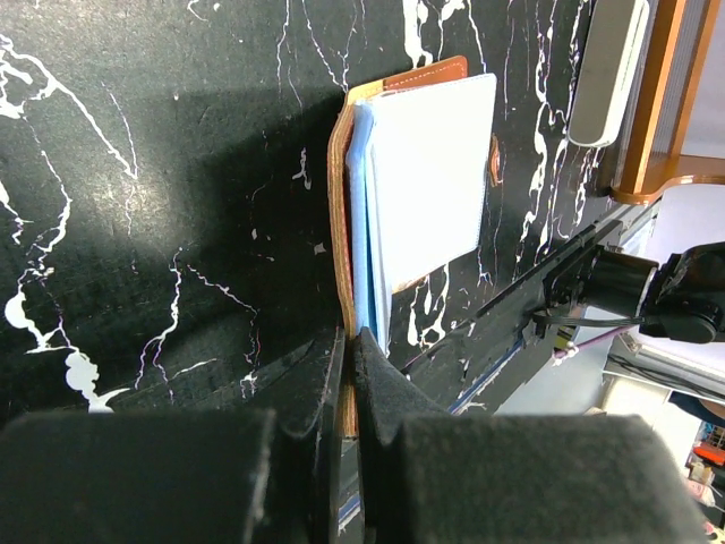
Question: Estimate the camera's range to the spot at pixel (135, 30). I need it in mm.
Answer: roughly 117 mm

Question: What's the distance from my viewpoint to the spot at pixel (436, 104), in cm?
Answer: roughly 20.1 cm

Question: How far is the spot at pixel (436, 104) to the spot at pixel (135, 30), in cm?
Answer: roughly 12.8 cm

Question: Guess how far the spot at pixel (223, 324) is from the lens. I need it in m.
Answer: roughly 0.164 m

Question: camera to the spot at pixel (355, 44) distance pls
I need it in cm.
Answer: roughly 17.1 cm

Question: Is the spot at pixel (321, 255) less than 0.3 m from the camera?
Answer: yes

